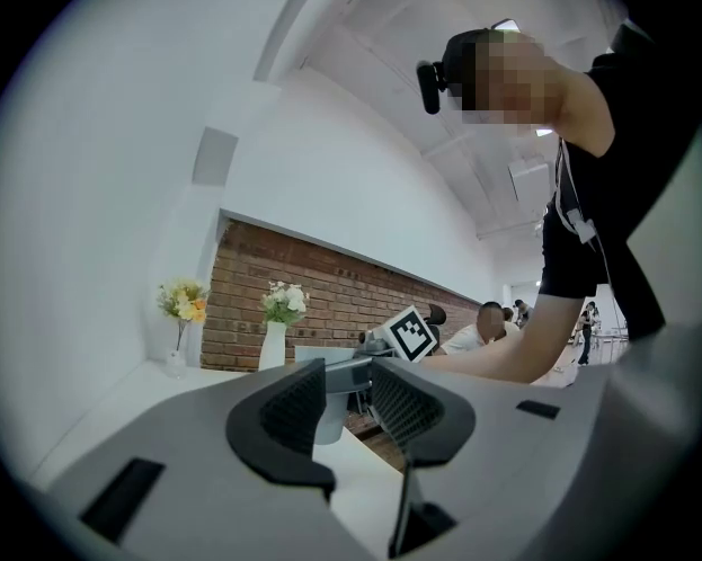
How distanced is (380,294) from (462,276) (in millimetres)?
1619

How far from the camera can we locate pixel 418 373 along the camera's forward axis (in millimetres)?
85

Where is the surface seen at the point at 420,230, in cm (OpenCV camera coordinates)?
(67.6, -48.6, 154.4)

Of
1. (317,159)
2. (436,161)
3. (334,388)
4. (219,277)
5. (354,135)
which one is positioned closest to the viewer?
(334,388)

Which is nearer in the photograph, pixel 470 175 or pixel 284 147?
pixel 284 147

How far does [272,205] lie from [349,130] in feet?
3.255

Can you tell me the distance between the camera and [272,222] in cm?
74.3

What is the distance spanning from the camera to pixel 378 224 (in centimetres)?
117.9

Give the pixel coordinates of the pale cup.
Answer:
[328, 412]

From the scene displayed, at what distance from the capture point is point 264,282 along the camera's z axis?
32.75 inches

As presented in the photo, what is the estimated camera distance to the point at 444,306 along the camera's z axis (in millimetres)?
2006

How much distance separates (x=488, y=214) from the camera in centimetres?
276.2

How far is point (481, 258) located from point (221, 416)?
4197mm

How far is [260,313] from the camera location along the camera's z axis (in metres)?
0.807

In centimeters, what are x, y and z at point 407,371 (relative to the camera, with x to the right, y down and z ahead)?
(3.3, 5.2, 8.9)

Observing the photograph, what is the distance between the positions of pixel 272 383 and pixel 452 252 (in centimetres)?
239.6

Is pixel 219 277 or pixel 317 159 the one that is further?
pixel 317 159

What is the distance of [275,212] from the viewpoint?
29.68 inches
